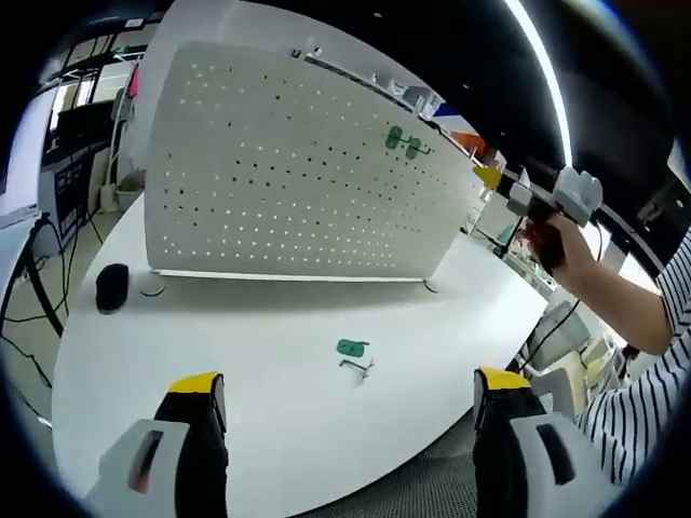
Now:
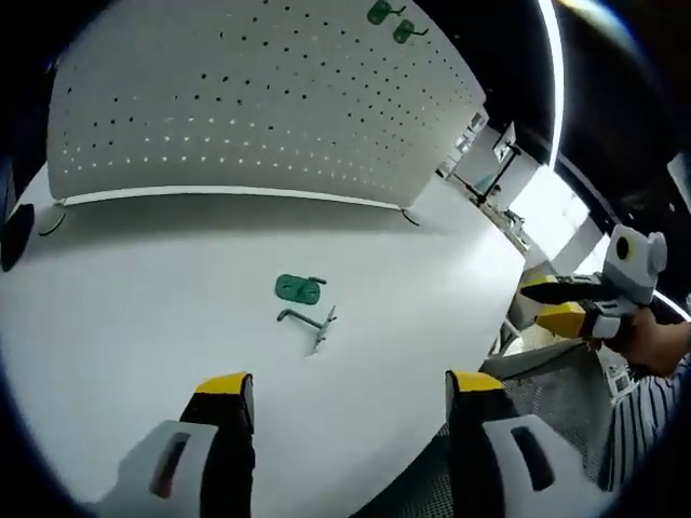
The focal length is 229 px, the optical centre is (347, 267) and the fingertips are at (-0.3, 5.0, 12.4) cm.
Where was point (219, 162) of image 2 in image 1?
[277, 260]
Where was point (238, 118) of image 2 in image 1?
[289, 230]
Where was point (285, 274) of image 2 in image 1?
[343, 339]
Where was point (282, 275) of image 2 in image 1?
[341, 339]
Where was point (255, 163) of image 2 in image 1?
[303, 260]
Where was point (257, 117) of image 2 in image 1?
[303, 228]
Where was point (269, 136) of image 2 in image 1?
[312, 241]
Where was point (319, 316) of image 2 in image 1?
[364, 363]
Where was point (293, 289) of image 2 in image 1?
[347, 348]
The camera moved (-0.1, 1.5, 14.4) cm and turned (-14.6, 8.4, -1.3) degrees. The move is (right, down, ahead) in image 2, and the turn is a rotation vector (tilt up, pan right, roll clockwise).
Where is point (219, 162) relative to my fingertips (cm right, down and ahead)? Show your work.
In image 1: (277, 260)
Lens distortion: too large to triangulate
Estimated depth ≈ 23.5 cm
Right of the camera ≈ -16.2 cm
Down from the camera ≈ -13.3 cm
Offset = (right, down, depth) - fingertips = (-16.2, -13.3, 23.5) - (-0.3, 5.0, 12.4) = (-15.9, -18.3, 11.1) cm
Between the fingers? no
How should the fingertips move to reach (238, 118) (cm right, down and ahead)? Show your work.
In image 1: (289, 230)
Lens distortion: too large to triangulate
Estimated depth ≈ 20.3 cm
Right of the camera ≈ -12.8 cm
Down from the camera ≈ -17.4 cm
Offset = (right, down, depth) - fingertips = (-12.8, -17.4, 20.3) - (-0.3, 5.0, 12.4) = (-12.5, -22.4, 7.9) cm
Between the fingers? no
